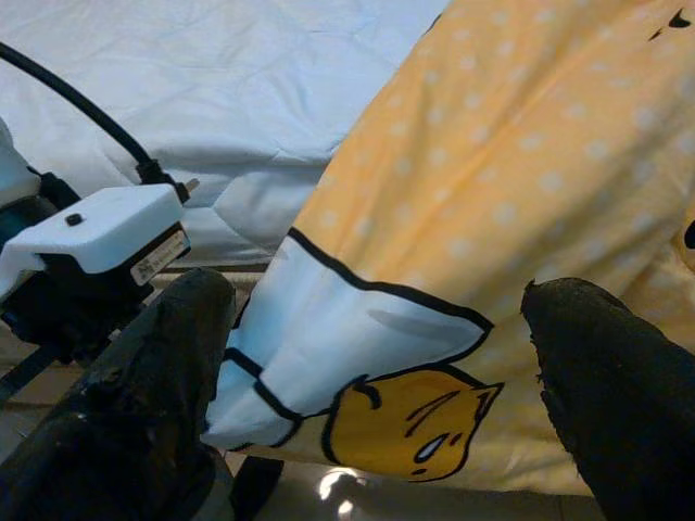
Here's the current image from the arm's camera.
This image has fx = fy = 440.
Would the spot at pixel (354, 255) be farther from the viewpoint than the spot at pixel (660, 355)?
Answer: yes
The spot at pixel (343, 458) farther than the spot at pixel (632, 410) by? (Unit: meters) Round it. Digits only.
Answer: 0.18
Please compare the spot at pixel (124, 212) and the spot at pixel (565, 354) and say which is nearer to the camera.
Answer: spot at pixel (565, 354)
If I'm looking through this camera, how far away is the spot at pixel (433, 106)? (Unit: meters) Round it. Digits only.
Answer: 0.26
